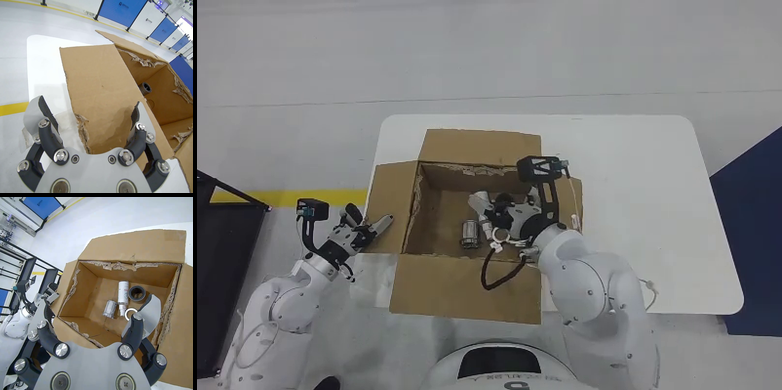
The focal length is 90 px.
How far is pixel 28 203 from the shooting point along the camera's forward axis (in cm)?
263.3

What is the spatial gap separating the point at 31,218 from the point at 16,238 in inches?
38.89

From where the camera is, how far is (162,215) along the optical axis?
99.9 centimetres

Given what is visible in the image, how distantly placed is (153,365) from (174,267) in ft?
0.642

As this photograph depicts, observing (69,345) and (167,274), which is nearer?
(69,345)

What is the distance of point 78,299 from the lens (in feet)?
1.224

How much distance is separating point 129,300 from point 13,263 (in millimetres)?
4028

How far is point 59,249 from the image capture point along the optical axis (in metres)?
2.186

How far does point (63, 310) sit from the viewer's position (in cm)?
32.8

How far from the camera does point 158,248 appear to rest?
0.637 feet

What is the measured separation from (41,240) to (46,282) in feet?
9.254

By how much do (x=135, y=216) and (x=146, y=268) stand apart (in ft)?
5.159

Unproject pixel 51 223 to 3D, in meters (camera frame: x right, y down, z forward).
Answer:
(-1.660, -2.585, 3.016)

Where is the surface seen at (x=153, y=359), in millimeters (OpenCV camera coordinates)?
(46, 54, 68)

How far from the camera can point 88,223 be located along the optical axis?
1.808 m

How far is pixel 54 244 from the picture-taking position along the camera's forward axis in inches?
93.02

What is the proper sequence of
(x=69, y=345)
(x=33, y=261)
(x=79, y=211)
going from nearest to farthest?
1. (x=69, y=345)
2. (x=33, y=261)
3. (x=79, y=211)

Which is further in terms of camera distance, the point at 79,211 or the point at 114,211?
the point at 79,211

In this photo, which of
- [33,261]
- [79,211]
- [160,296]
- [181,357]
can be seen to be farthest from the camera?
[79,211]

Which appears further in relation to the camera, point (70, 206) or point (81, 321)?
point (70, 206)

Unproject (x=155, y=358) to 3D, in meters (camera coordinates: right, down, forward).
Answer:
(0.048, 0.054, 0.069)

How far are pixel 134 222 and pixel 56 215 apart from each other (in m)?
3.230

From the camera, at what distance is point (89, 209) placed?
194.6 centimetres
